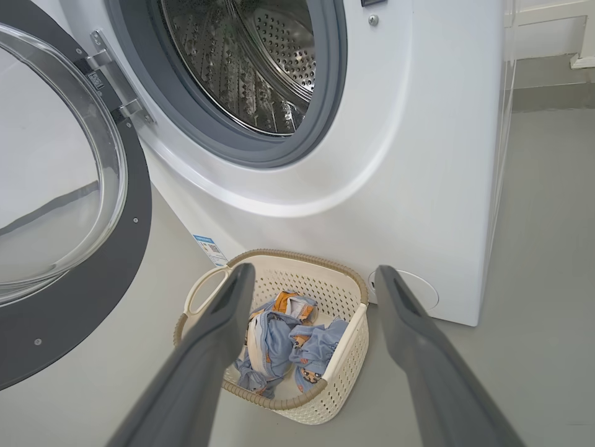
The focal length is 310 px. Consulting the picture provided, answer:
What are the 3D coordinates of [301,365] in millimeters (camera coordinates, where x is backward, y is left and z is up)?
(-410, -5, -190)

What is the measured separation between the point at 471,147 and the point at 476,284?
0.623 ft

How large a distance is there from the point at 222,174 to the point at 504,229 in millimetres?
517

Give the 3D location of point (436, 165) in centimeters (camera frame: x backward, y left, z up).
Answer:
(-28.5, -13.1, 5.5)

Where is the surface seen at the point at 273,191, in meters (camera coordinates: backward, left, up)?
(-0.458, 0.036, 0.048)

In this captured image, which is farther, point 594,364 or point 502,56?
point 594,364

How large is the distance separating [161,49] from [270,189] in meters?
0.249

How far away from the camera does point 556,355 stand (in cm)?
38.4

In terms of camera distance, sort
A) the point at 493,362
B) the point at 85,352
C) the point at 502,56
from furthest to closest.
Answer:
the point at 85,352 > the point at 493,362 > the point at 502,56

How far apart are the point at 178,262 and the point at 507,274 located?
2.465 ft

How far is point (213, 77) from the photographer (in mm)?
505

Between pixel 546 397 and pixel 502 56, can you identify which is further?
pixel 546 397

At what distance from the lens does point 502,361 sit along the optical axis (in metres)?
0.402

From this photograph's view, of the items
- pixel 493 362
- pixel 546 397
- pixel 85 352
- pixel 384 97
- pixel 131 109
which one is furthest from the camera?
pixel 85 352

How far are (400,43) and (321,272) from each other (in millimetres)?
336

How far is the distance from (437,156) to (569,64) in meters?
0.833

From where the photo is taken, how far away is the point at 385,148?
30.1 cm

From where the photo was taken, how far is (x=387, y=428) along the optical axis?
39.1cm

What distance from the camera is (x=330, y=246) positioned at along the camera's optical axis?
0.460 meters

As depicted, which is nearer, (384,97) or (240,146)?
(384,97)

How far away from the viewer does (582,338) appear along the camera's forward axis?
386mm

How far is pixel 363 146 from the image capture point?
326 mm

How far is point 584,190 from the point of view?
0.557 metres
